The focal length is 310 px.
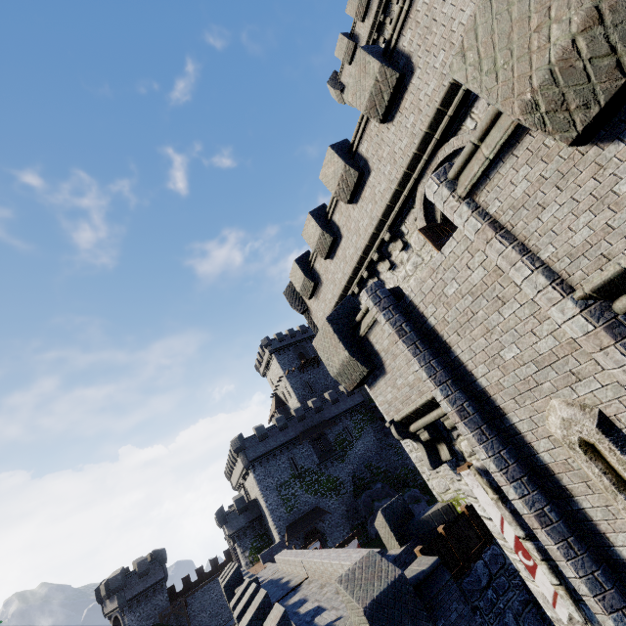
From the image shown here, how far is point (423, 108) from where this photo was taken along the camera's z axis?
8758 millimetres

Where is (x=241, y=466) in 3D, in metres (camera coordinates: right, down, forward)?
(-9.75, 20.77, 42.47)

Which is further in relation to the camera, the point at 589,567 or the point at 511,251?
the point at 589,567

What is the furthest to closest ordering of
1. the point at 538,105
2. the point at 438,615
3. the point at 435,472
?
the point at 435,472, the point at 438,615, the point at 538,105

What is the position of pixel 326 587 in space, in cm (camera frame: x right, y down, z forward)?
(66, 1363, 1555)

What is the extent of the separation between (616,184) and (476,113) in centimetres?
587

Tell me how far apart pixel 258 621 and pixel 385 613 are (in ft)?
22.1

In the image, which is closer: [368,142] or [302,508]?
[368,142]

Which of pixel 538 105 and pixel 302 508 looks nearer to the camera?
pixel 538 105

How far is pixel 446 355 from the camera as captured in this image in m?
6.55

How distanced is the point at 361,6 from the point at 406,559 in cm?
3185

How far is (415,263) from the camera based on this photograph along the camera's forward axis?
35.8ft

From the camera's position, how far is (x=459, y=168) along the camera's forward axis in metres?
4.84

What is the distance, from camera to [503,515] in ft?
21.3

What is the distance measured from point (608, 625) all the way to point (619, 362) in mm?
4274

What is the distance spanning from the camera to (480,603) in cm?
911

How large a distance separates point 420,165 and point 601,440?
26.2 feet

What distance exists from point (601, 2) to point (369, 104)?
7.87 meters

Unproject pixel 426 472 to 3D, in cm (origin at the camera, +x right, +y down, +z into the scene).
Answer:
(486, 682, 1335)

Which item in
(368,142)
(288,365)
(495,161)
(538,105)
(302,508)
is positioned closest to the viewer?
(538,105)

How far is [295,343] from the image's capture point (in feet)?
193

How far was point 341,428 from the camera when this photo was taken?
151ft

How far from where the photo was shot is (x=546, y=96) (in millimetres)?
3299
